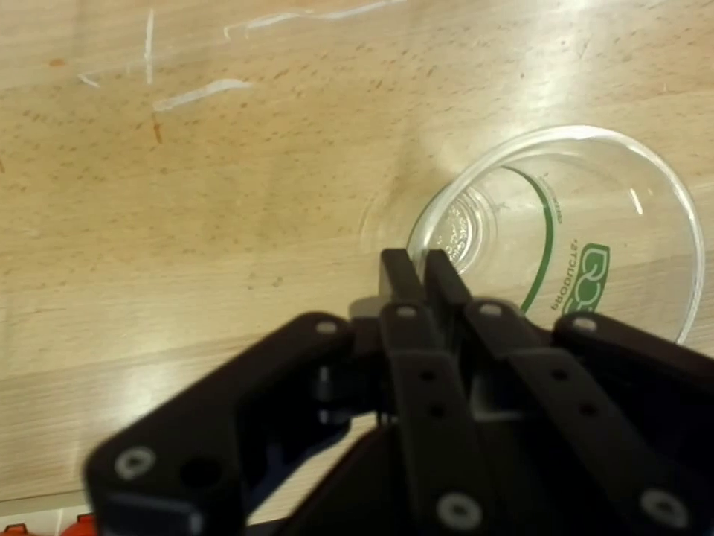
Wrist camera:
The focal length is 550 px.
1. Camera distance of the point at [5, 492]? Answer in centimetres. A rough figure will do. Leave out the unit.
28
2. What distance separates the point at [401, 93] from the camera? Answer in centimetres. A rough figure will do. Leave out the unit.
25
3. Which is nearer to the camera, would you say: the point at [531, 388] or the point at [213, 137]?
point at [531, 388]
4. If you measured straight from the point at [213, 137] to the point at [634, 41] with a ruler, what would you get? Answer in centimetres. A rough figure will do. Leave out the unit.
20
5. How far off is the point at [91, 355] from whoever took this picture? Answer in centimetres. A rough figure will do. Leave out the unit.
26
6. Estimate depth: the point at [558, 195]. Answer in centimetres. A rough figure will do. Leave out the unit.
27
